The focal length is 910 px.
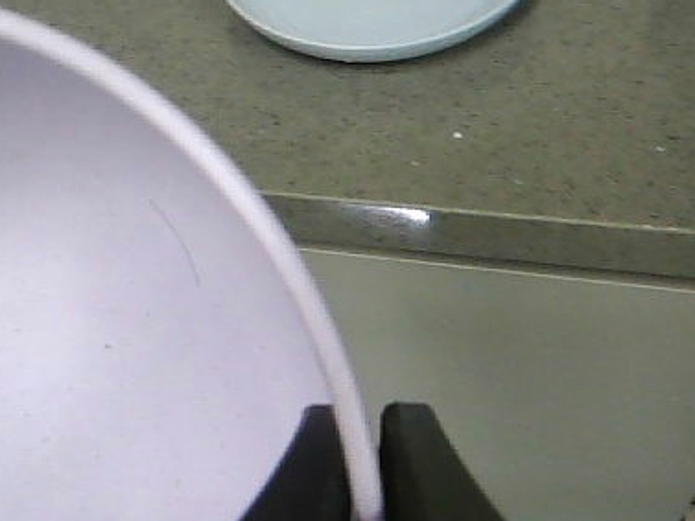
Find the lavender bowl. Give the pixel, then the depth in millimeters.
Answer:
(23, 365), 156 millimeters

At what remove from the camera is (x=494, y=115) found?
0.530 m

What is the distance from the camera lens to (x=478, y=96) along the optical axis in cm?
54.0

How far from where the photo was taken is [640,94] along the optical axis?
1.734 ft

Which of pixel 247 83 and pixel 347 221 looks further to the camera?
pixel 247 83

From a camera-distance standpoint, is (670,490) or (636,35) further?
(670,490)

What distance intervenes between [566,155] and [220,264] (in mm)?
402

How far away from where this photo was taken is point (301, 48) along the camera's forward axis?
21.70 inches

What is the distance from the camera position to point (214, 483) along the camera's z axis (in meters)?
0.146

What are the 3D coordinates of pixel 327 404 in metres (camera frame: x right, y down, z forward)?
(-0.003, 0.020, 0.129)

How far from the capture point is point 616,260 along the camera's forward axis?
49.8 cm

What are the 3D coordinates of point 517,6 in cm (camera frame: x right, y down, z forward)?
(11.1, -16.6, 58.7)

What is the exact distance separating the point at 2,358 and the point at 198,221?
0.049 m

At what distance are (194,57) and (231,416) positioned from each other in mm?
475

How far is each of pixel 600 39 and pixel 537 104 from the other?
70 millimetres

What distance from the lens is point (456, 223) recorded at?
0.500 meters

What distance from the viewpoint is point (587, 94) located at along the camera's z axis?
1.746 ft

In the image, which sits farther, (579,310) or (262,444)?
(579,310)
